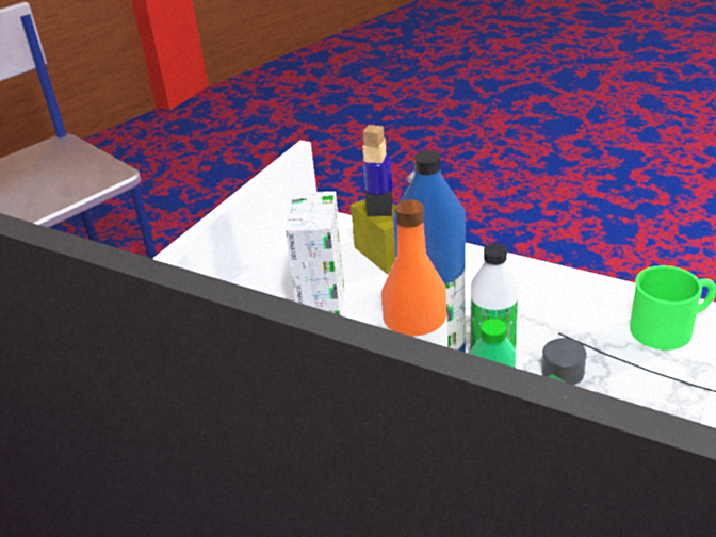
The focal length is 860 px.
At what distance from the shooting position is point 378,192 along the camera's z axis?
1306 mm

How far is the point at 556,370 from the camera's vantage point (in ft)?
3.61

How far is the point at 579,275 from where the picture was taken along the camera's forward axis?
4.289ft

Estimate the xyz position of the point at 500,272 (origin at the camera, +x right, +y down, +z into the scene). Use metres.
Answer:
(0.178, 0.005, 1.070)

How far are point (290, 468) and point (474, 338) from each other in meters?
0.60

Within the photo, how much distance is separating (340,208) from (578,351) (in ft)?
6.21

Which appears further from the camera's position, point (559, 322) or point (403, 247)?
point (559, 322)

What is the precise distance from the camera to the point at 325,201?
1.21 metres

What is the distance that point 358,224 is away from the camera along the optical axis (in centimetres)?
136.7

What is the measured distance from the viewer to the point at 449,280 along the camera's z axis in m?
1.05

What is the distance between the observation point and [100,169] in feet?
7.61

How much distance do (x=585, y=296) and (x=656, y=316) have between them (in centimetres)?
14.9

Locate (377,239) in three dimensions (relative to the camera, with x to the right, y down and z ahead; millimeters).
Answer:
(31, -45, 1328)

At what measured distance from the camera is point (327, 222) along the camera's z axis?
116.4 centimetres

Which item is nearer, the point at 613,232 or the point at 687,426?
the point at 687,426

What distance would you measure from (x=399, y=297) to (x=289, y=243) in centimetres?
25.3
